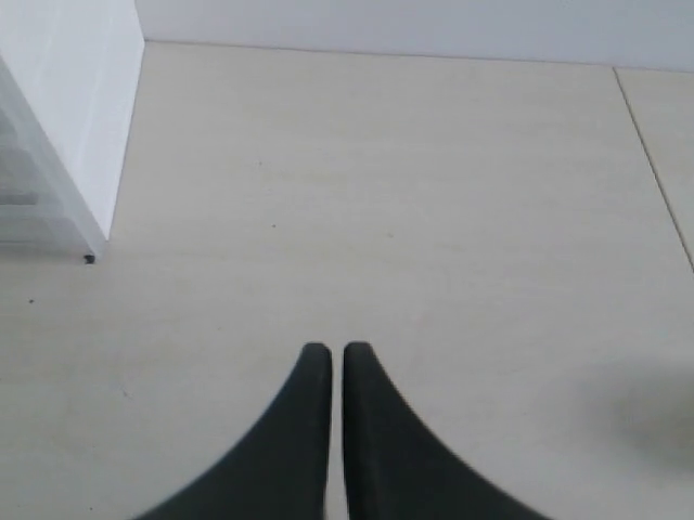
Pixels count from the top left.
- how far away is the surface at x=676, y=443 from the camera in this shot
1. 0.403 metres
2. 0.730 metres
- 1
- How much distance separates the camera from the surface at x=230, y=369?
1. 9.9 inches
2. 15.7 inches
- 2
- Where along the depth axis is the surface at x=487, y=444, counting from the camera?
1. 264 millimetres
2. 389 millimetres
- 2
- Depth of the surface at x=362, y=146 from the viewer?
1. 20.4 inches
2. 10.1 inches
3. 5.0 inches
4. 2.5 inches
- 1
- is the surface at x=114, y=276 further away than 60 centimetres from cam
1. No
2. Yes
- 1
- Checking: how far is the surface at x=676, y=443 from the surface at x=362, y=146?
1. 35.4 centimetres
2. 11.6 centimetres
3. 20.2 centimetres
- 1
